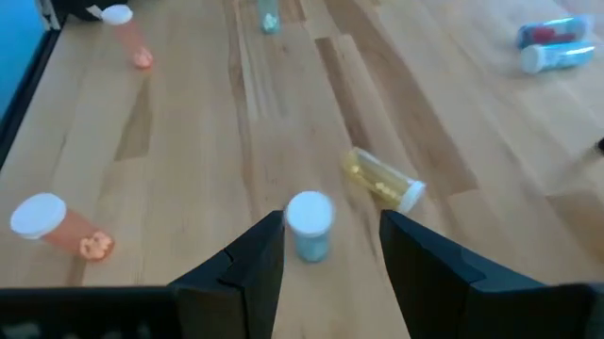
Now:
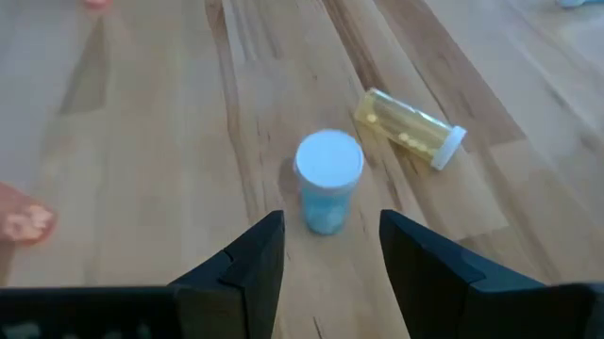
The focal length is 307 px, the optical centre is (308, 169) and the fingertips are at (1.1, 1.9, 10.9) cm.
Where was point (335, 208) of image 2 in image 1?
[319, 243]
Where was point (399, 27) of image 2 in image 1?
[384, 89]
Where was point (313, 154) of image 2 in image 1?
[300, 209]
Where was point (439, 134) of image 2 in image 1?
[403, 185]
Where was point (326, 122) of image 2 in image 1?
[320, 173]
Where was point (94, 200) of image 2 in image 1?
[141, 229]
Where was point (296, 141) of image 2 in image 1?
[296, 186]
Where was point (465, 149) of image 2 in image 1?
[429, 196]
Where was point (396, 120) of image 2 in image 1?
[373, 172]
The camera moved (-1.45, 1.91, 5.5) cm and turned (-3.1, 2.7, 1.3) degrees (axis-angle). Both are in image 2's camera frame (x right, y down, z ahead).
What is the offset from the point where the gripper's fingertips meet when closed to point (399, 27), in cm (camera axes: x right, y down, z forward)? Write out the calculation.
Same point in image 1: (384, 89)
Lens distortion: small
With the camera's turn undone = (384, 89) rotated by (3.1, -2.7, -1.3) degrees = (368, 70)
Parallax in y = 70 − 27 = 43 px
Pixels from centre = 70 − 169 = -99 px
Depth = (focal length × move down − pixels from centre × move ahead) ÷ parallax = (307 × 1.91 − (-99) × 5.5) ÷ 43 = (586.37 − (-544.5)) ÷ 43 = 1130.87 ÷ 43 = 26.3 cm
Right of the camera ≈ 7.9 cm
Down from the camera ≈ -12.3 cm
Offset = (right, down, depth) − fingertips = (7.9, -12.3, 26.3) − (1.1, 1.9, 10.9) = (6.8, -14.2, 15.4) cm
Is that point where the fingertips would close? no
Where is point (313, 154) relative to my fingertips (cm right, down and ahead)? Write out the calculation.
Same point in image 1: (300, 209)
Lens distortion: small
With the camera's turn undone = (300, 209) rotated by (3.1, -2.7, -1.3) degrees = (286, 193)
Parallax in y = 193 − 154 = 39 px
Pixels from centre = 193 − 169 = 24 px
Depth = (focal length × move down − pixels from centre × move ahead) ÷ parallax = (307 × 1.91 − 24 × 5.5) ÷ 39 = (586.37 − 132) ÷ 39 = 454.37 ÷ 39 = 11.7 cm
Right of the camera = (x − centre x) × depth ÷ focal length = (313 − 308) × 11.7 ÷ 307 = 0.2 cm
Down from the camera = (y − centre y) × depth ÷ focal length = (154 − 169) × 11.7 ÷ 307 = -0.6 cm
Offset = (right, down, depth) − fingertips = (0.2, -0.6, 11.7) − (1.1, 1.9, 10.9) = (-0.9, -2.5, 0.8) cm
Is that point where the fingertips would close? no
